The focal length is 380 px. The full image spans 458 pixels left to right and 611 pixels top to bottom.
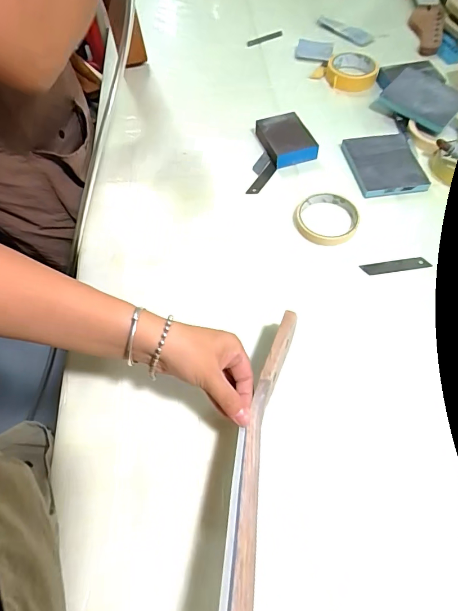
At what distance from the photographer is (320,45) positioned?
0.725 meters

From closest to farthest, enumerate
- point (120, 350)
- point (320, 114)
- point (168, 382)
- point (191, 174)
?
point (120, 350)
point (168, 382)
point (191, 174)
point (320, 114)

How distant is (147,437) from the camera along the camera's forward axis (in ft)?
1.311

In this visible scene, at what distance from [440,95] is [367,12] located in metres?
0.310

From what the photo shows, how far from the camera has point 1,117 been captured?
0.491m

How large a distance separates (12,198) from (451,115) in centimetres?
69.5

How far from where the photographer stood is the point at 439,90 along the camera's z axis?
0.628 m

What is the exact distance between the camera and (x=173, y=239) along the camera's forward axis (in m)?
0.534

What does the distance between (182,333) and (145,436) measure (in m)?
0.144

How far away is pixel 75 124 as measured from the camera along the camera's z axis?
59.7cm

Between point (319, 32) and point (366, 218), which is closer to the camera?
point (366, 218)

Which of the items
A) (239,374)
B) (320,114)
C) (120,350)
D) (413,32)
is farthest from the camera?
(413,32)

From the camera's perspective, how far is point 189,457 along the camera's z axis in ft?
1.278

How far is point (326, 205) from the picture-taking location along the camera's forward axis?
1.772 ft

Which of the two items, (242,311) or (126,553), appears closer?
(126,553)

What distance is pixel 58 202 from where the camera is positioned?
2.021ft

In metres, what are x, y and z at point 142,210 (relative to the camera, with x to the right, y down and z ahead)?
(-0.129, -0.142, 0.564)

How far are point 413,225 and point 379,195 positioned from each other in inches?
2.54

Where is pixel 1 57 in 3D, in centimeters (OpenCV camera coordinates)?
(-20.7, -22.7, 34.6)

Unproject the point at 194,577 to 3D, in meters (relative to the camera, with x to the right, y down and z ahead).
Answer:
(-0.031, 0.244, 0.340)

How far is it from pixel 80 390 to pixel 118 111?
490 millimetres

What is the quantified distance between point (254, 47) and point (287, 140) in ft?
1.068
